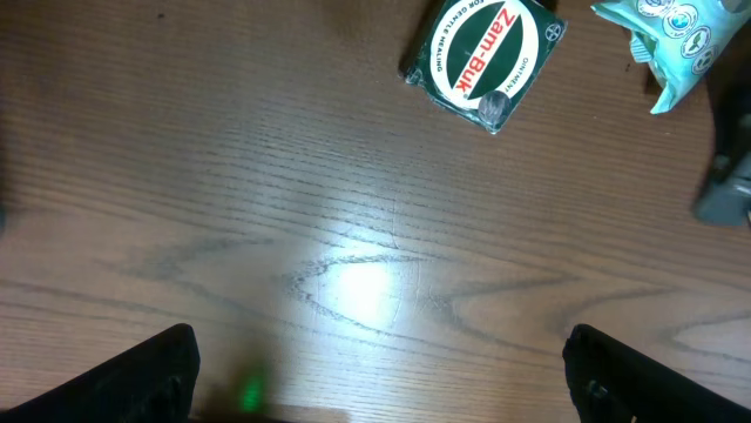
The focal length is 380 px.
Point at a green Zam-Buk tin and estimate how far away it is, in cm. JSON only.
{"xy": [491, 40], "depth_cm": 18.7}
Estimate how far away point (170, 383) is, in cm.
8.4
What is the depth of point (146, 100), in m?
0.219
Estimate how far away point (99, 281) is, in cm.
27.3
